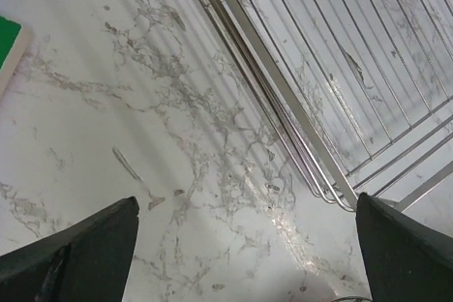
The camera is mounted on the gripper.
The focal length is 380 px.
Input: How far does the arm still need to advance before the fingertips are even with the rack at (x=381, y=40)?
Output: 27.6 cm
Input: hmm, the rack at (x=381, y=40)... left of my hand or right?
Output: right
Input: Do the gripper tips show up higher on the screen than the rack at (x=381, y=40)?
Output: no
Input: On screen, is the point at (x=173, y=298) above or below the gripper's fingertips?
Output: below
